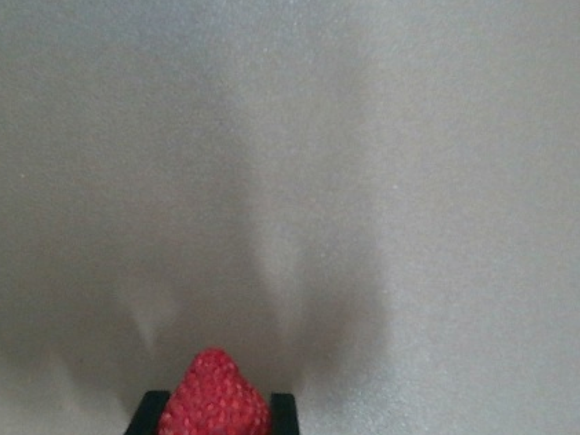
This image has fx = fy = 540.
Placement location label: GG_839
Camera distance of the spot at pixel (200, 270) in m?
about 0.15 m
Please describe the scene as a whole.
A plain grey surface with soft shadows fills most of the view. At the bottom edge, a red, textured object resembling a strawberry sits between two dark gripper fingers. No other distinct objects are visible.
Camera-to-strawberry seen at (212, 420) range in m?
about 0.12 m
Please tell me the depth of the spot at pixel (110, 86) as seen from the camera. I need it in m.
about 0.14 m
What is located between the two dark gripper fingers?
A red, strawberry-like object
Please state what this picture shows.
The picture shows a red, strawberry-like object held between two dark gripper fingers above a plain grey surface.
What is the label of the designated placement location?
The designated placement location is labelled GG_839.
